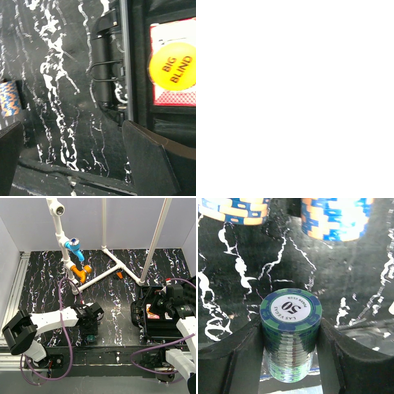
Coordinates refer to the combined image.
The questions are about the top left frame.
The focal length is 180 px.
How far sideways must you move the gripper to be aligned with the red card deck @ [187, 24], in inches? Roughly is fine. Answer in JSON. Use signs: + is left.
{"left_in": -5}
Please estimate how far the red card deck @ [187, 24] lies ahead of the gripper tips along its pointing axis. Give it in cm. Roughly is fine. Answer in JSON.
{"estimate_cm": 9}
